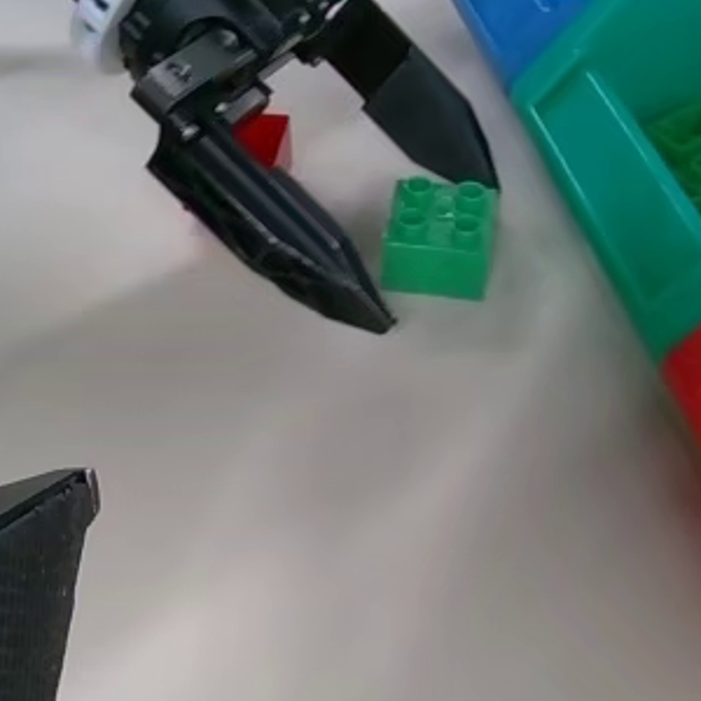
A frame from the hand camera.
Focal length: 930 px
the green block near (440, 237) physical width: 0.031 m.
